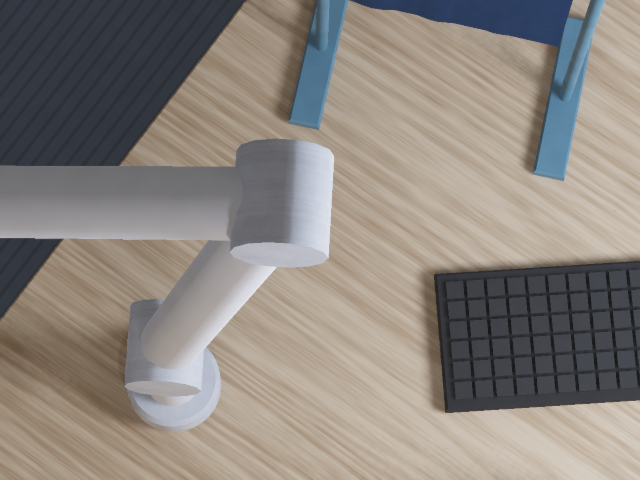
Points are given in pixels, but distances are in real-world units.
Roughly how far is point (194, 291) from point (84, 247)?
478 mm

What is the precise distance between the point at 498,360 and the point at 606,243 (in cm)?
15.8

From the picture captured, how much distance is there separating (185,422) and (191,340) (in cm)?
28.5

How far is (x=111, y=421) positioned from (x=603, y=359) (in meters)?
0.457

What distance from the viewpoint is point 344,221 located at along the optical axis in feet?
7.606

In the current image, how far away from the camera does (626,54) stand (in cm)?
236.4

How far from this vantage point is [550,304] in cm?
228.2

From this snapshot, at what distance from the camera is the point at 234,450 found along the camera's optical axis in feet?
7.420

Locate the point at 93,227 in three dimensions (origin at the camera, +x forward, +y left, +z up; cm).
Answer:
(166.5, 15.3, 0.8)

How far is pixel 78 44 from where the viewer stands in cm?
300.6

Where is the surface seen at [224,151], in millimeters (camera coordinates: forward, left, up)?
(2334, 90, 84)

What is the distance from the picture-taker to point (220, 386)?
88.96 inches

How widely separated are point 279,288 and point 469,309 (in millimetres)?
178

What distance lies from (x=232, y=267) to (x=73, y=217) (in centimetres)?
13.4

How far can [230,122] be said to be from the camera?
234.2 centimetres

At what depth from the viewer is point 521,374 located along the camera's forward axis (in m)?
2.265

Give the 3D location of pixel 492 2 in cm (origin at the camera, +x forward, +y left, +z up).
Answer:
(211.3, -14.8, 20.4)

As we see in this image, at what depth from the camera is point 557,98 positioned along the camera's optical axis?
2339 mm
